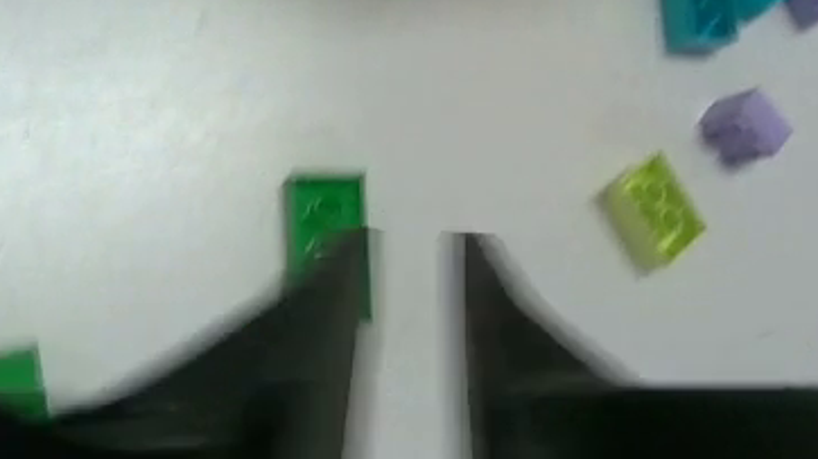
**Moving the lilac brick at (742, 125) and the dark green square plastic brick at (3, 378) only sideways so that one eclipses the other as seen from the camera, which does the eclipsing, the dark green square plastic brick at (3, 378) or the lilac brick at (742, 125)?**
the dark green square plastic brick

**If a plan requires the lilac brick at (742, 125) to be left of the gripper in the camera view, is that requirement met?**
no

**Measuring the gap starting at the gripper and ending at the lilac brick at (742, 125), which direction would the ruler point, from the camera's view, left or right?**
right

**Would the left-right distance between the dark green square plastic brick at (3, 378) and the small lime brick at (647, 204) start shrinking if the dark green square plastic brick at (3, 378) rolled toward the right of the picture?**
yes

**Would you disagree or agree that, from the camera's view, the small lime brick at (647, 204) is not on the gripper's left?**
agree

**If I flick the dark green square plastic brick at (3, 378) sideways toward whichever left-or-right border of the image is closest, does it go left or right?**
left

